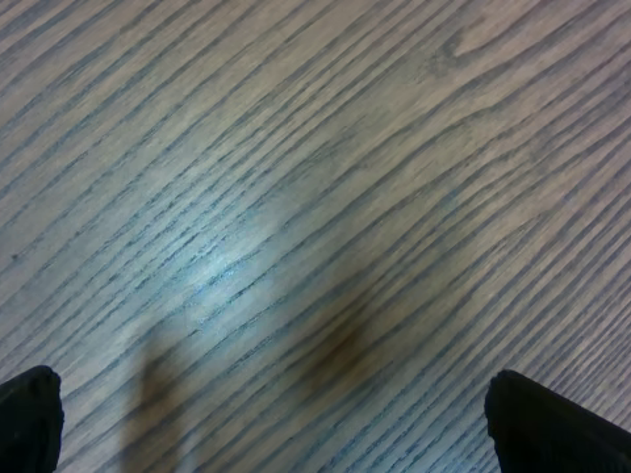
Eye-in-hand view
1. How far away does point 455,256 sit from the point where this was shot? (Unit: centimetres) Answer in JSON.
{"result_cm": 15.7}
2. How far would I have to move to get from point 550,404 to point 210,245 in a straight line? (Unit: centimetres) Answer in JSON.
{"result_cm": 11.0}
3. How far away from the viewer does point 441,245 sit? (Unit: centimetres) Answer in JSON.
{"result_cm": 15.7}
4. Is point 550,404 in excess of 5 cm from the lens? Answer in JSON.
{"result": true}
